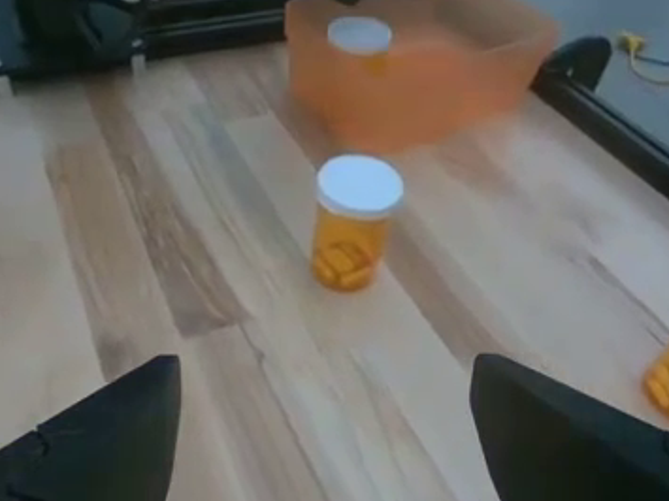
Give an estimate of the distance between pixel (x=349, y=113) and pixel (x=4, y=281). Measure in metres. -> 0.257 m.
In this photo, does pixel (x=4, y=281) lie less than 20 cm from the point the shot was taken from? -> No.
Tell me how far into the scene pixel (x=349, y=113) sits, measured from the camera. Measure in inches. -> 17.5 in.
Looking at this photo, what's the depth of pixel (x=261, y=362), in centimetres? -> 31.4 cm.
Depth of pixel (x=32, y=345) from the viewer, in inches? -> 11.8 in.
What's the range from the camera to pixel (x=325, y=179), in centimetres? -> 32.2 cm.
